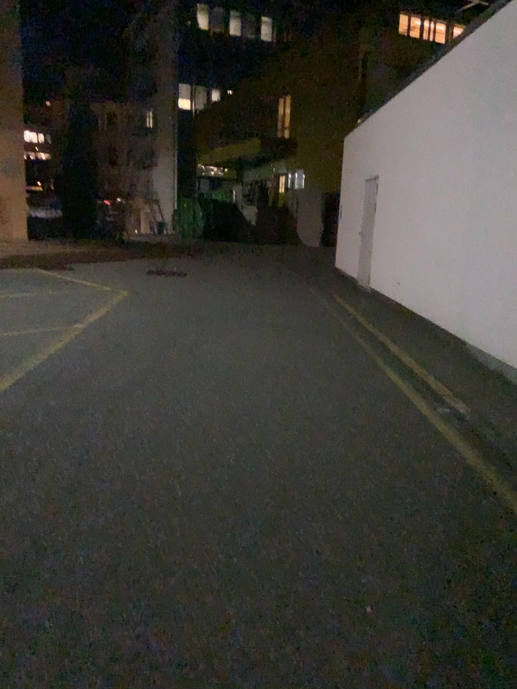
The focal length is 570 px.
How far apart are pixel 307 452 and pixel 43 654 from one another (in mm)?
2009

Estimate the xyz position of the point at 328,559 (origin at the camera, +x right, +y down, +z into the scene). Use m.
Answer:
(0.30, 0.95, 2.43)

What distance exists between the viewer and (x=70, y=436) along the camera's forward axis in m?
3.56

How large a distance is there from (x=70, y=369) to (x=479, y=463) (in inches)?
131

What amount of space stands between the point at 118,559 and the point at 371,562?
1.06 metres

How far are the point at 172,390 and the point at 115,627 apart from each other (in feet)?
8.81

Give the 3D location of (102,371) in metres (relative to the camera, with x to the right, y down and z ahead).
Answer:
(-1.33, 0.30, 4.91)

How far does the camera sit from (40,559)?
2.31 metres

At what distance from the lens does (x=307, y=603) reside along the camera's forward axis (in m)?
2.15

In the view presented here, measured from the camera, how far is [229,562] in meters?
2.37

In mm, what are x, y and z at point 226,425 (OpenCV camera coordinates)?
(-214, 606, 3910)

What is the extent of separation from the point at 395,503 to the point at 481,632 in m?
0.94

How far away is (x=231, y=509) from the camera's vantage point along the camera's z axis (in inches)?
110

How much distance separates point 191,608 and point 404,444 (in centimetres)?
210

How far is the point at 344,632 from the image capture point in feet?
6.61

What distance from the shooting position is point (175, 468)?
3.19 m

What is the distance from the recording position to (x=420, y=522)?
2.80 metres

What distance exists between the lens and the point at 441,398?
4688 millimetres
